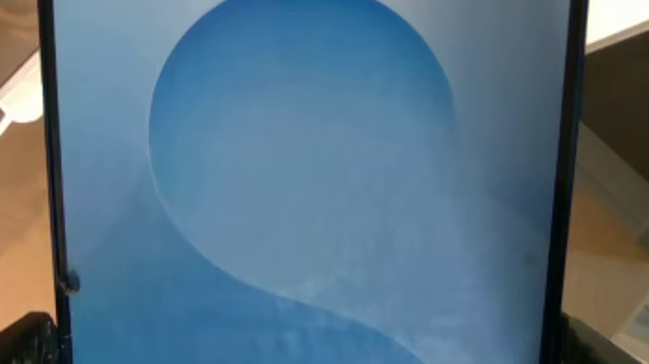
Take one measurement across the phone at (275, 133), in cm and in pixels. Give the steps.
Real size ≈ 7.5 cm
Opposite edges: (49, 133), (573, 133)
Size in the image = 573 - 49 = 524 px
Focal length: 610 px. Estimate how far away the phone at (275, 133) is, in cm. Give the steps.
Depth = focal length * real size / size in the image = 610 * 7.5 / 524 = 8.7 cm
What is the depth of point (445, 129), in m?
0.085
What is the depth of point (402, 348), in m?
0.091
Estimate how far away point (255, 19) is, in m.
0.084
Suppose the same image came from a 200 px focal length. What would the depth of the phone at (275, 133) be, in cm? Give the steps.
Depth = focal length * real size / size in the image = 200 * 7.5 / 524 = 2.9 cm
